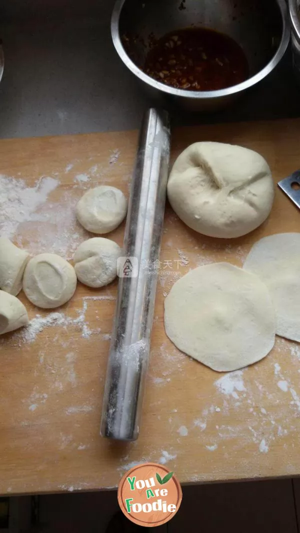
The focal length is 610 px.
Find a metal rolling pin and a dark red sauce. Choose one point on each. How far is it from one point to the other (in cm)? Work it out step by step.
Metal rolling pin: pixel (138, 282), depth ~ 53.5 cm
Dark red sauce: pixel (197, 61), depth ~ 60.1 cm
Offset in the image plane ~ 22.2 cm
Depth offset = 60.1 - 53.5 = 6.6 cm
Total distance = sqrt(offset in the image plane**2 + depth offset**2) = sqrt(22.2**2 + 6.6**2) = 23.2 cm
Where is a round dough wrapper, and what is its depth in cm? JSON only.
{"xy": [221, 317], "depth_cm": 54.2}
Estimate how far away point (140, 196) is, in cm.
55.0
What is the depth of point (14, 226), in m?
0.585
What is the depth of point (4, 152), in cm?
60.2
